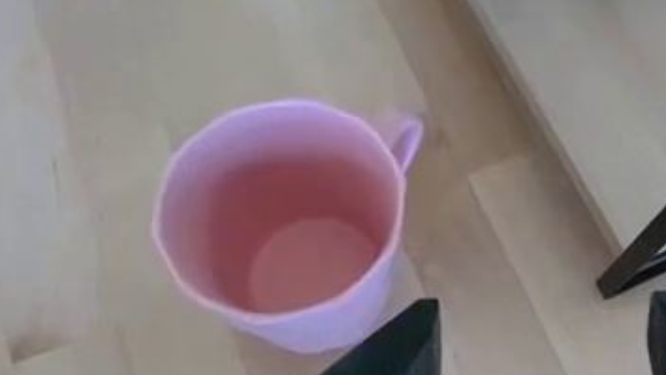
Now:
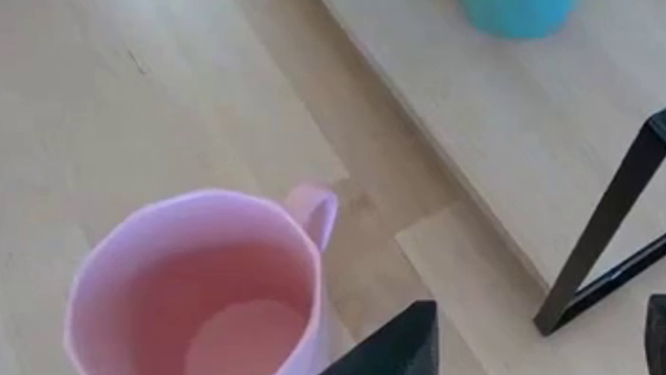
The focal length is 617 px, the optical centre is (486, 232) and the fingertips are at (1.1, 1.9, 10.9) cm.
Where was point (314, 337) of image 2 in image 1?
[388, 264]
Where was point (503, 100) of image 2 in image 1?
[598, 52]
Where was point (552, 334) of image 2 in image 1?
[613, 298]
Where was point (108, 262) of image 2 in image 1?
[194, 161]
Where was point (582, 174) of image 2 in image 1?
out of view
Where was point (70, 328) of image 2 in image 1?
[158, 218]
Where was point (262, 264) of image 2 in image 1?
[341, 182]
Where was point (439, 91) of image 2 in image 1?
[531, 33]
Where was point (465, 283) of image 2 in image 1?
[534, 234]
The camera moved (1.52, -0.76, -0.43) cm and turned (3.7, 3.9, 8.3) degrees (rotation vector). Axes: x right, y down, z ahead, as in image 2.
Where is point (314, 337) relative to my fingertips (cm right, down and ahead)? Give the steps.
Same point in image 1: (388, 264)
Lens distortion: small
Corrected for the turn = (388, 264) rotated by (-3.7, -3.9, -8.3) degrees = (352, 322)
Disparity in x = 352 - 314 = 38 px
Pixels from centre = 352 - 486 = -134 px
Depth = (focal length * move right - pixels from centre * move ahead) / disparity = (617 * 1.52 - (-134) * (-0.43)) / 38 = (937.84 - 57.62) / 38 = 880.22 / 38 = 23.2 cm
Right of the camera = (x - centre x) * depth / focal length = (314 - 486) * 23.2 / 617 = -6.5 cm
Down from the camera = (y - centre y) * depth / focal length = (337 - 232) * 23.2 / 617 = 3.9 cm
Offset = (right, down, depth) - fingertips = (-6.5, 3.9, 23.2) - (1.1, 1.9, 10.9) = (-7.6, 2.0, 12.3) cm
Between the fingers? no
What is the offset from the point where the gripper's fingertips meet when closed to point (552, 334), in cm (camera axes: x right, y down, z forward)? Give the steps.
Same point in image 1: (613, 298)
Lens distortion: small
Corrected for the turn = (613, 298) rotated by (-3.7, -3.9, -8.3) degrees = (582, 321)
Disparity in x = 582 - 552 = 30 px
Pixels from centre = 582 - 486 = 96 px
Depth = (focal length * move right - pixels from centre * move ahead) / disparity = (617 * 1.52 - 96 * (-0.43)) / 30 = (937.84 - (-41.28)) / 30 = 979.12 / 30 = 32.6 cm
Right of the camera = (x - centre x) * depth / focal length = (552 - 486) * 32.6 / 617 = 3.5 cm
Down from the camera = (y - centre y) * depth / focal length = (334 - 232) * 32.6 / 617 = 5.4 cm
Offset = (right, down, depth) - fingertips = (3.5, 5.4, 32.6) - (1.1, 1.9, 10.9) = (2.4, 3.5, 21.7) cm
Between the fingers? no
